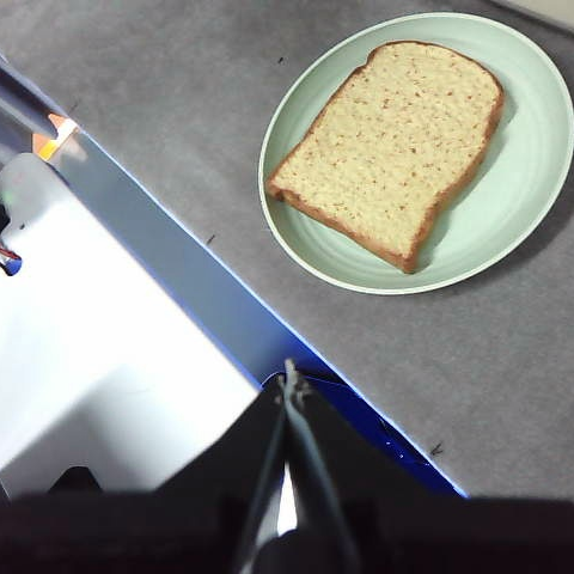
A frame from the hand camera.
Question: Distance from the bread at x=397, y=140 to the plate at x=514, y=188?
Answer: About 78 mm.

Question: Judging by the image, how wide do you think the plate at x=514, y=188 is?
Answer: About 198 mm.

